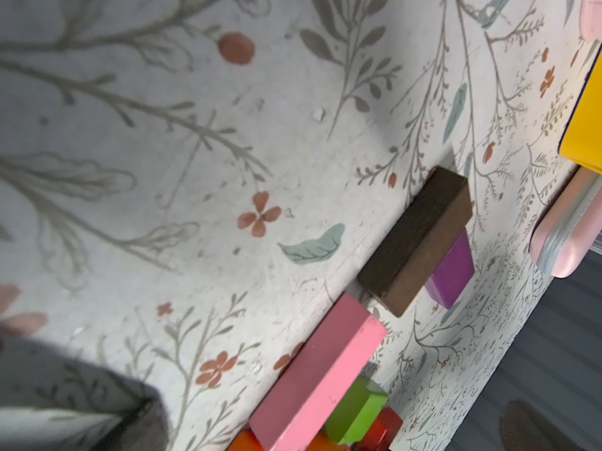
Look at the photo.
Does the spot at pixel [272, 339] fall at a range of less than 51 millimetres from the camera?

No.

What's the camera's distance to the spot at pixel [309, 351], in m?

0.134 metres.

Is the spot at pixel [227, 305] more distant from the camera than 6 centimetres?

Yes.

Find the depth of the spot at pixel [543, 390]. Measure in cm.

63.2 centimetres.

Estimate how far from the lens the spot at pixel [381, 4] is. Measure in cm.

8.8 centimetres.

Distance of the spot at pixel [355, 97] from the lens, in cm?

9.7 centimetres.

